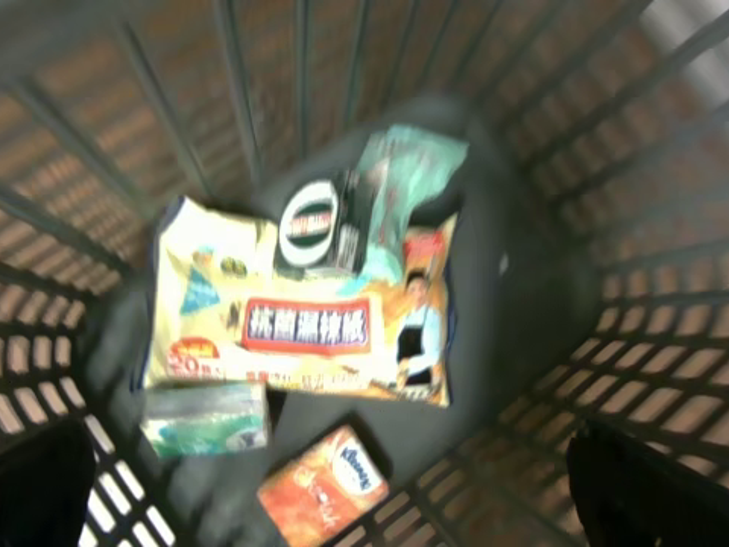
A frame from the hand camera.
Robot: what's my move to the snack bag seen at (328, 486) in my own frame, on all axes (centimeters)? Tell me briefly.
Estimate: 0.2 centimetres right, 19.3 centimetres down and 15.6 centimetres forward.
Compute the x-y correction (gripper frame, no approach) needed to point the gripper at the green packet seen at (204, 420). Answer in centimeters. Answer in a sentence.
The sideways and vertical offset from the gripper's axis to the green packet seen at (204, 420) is 7.3 centimetres left and 13.7 centimetres down.
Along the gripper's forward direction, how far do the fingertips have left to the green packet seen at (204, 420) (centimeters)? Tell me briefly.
15.7 centimetres along the approach axis.
